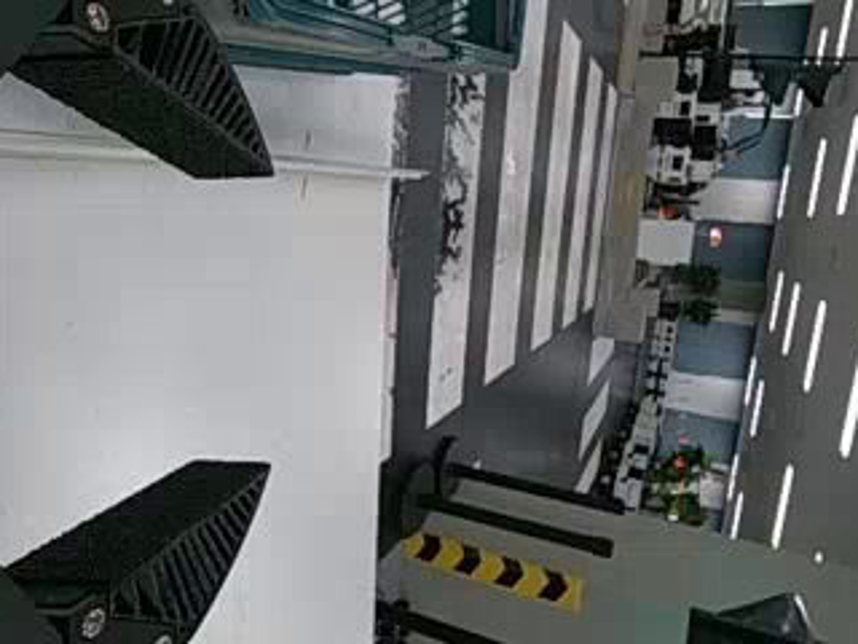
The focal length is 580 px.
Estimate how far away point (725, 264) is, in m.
13.173
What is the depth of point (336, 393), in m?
0.561
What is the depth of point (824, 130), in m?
9.279
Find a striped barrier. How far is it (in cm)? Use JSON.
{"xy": [510, 575], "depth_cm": 243.9}
